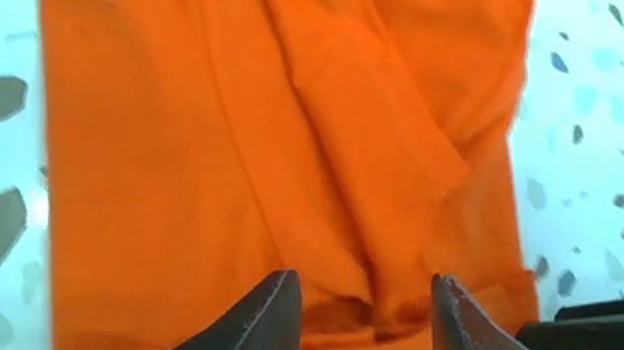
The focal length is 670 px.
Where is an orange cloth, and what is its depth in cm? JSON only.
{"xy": [284, 41], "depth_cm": 28.6}
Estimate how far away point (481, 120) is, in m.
0.32
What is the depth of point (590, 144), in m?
0.40
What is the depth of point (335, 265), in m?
0.28
